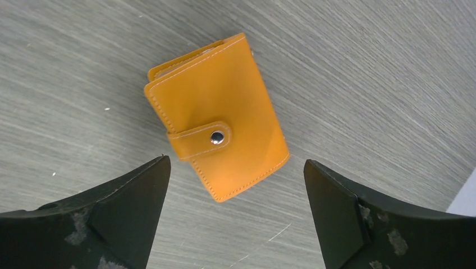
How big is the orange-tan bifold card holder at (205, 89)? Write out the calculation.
True span ~ 11.0 cm
Edge pixels: (190, 53), (246, 189)
Span in the image = sqrt((246 - 190)**2 + (189 - 53)**2) = 147 px
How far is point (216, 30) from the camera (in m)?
0.172
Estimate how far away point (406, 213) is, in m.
0.063
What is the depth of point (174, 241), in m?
0.210
